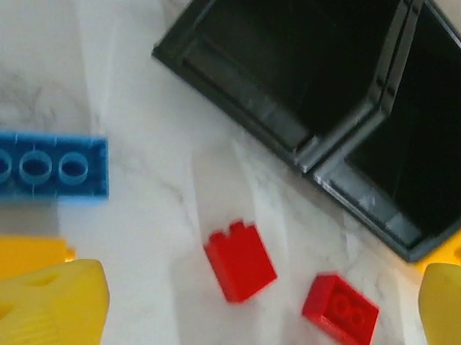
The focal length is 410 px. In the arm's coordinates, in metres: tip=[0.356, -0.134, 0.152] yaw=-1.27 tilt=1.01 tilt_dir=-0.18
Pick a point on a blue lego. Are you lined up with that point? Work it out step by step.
Blue lego: at (28, 166)
Spot straight below the gripper: (96, 288)
Error right in the image ≈ -0.043 m
Error up in the image ≈ 0.052 m
Image right, in the arm's axes = (cos(yaw), sin(yaw)) = (cos(-1.27), sin(-1.27)) = (0.296, -0.955)
Image up, in the arm's axes = (-sin(yaw), cos(yaw)) = (0.955, 0.296)
Move = error right × image right + error up × image up = -0.043 × (0.296, -0.955) + 0.052 × (0.955, 0.296) = (0.037, 0.056) m
Target = tip + move = (0.356, -0.134) + (0.037, 0.056) = (0.393, -0.078) m
Distance to move = √(0.037² + 0.056²) = 0.067 m
Lined up (within 0.02 m)? 0.067 ≥ 0.02, so no
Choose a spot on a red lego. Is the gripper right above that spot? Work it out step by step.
Red lego: at (238, 263)
Spot straight below the gripper: (96, 288)
Error right in the image ≈ 0.074 m
Error up in the image ≈ 0.017 m
Image right, in the arm's axes = (cos(yaw), sin(yaw)) = (cos(-1.27), sin(-1.27)) = (0.296, -0.955)
Image up, in the arm's axes = (-sin(yaw), cos(yaw)) = (0.955, 0.296)
Move = error right × image right + error up × image up = 0.074 × (0.296, -0.955) + 0.017 × (0.955, 0.296) = (0.038, -0.066) m
Target = tip + move = (0.356, -0.134) + (0.038, -0.066) = (0.394, -0.200) m
Distance to move = √(0.038² + (-0.066)²) = 0.076 m
Lined up (within 0.02 m)? 0.076 ≥ 0.02, so no
